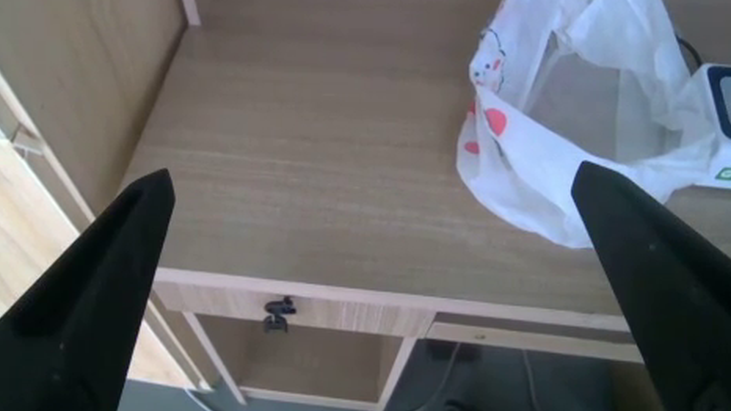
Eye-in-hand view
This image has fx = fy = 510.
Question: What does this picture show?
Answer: It shows a wooden desk seen from above between two dark gripper fingers, with a white plastic bag lying open on it.

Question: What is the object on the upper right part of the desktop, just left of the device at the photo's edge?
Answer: A white plastic bag

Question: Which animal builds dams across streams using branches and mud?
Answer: Beavers build dams across streams using branches and mud.

Question: Where along the depth axis is the bag at pixel column 581, row 87, counting from the camera? A rough figure will do.
Answer: 610 mm

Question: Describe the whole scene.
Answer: A robot or hand-held gripper with two black fingers is over a light brown wooden desk. An open white plastic bag with red markings and a cartoon print sits on the right, beside a partly visible white device with a dark screen. Below the desktop there is a drawer front with a small black fitting, an open compartment, and some cables near the floor.

